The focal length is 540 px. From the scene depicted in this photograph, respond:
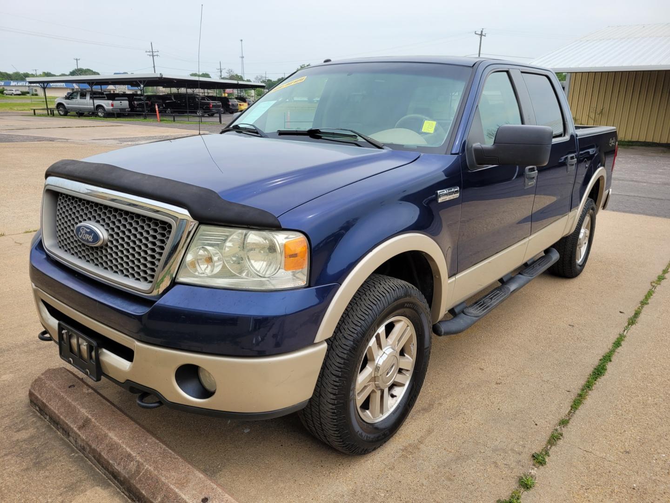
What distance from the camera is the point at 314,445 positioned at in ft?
8.53

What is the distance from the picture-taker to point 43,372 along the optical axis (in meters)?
2.94

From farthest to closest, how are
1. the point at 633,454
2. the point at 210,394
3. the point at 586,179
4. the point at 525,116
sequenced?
the point at 586,179
the point at 525,116
the point at 633,454
the point at 210,394

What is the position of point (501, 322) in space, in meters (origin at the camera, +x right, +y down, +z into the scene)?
(1.28, 0.55, 4.13)

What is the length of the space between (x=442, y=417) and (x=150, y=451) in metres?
1.47

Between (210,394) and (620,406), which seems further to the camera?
(620,406)

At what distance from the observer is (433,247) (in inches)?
104

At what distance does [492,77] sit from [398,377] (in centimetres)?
201

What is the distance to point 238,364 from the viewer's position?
1.93 metres

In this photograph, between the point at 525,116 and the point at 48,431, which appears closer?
the point at 48,431

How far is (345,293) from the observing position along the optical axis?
2111mm

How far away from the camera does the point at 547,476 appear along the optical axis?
7.88ft

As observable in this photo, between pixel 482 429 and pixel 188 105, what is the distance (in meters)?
33.2

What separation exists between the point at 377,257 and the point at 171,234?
84 cm

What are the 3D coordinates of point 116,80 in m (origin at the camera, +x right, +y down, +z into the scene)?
(-14.61, -11.41, 35.72)

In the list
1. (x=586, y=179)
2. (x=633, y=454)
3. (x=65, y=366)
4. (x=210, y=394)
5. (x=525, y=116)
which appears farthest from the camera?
(x=586, y=179)

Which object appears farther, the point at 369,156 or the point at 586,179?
the point at 586,179

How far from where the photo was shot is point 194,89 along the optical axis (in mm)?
38000

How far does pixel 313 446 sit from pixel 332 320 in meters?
0.86

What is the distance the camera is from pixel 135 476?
2.18 metres

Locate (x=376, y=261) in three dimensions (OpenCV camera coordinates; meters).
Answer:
(0.17, 0.04, 2.26)

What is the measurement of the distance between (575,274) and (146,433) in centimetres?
421

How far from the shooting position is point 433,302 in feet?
9.51
